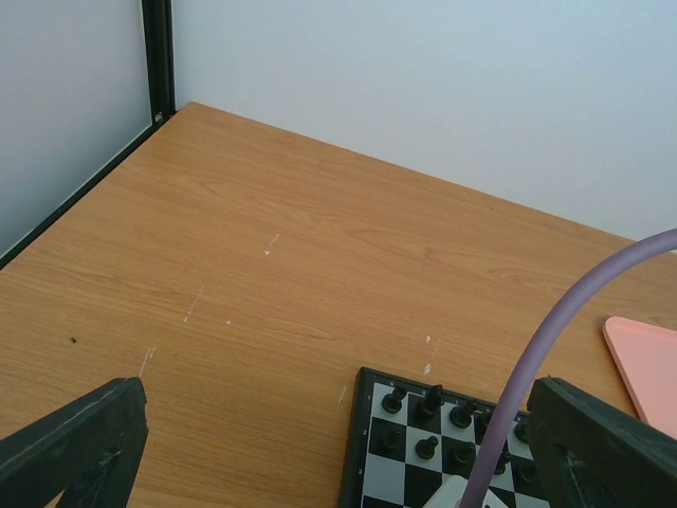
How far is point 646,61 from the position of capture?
0.53 m

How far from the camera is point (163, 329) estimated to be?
14.95 inches

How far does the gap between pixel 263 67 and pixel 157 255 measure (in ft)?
1.15

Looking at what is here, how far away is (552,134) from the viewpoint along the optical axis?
0.62 m

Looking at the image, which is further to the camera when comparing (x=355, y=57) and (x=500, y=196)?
(x=500, y=196)

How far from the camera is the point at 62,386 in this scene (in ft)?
1.06

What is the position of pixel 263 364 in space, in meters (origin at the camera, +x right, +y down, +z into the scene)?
(-0.065, 0.099, 0.380)

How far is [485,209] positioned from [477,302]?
0.22 m

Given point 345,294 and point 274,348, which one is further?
point 345,294

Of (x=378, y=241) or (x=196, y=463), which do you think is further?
(x=378, y=241)

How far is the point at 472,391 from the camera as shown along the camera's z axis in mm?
415

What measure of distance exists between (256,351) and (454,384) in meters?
0.20

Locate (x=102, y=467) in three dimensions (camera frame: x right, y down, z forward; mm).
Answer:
(-46, 42, 81)

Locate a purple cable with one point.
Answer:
[550, 339]

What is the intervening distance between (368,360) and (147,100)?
21.25 inches

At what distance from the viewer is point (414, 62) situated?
22.92 inches

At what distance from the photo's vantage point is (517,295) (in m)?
0.53

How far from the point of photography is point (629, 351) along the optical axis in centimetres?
50.5
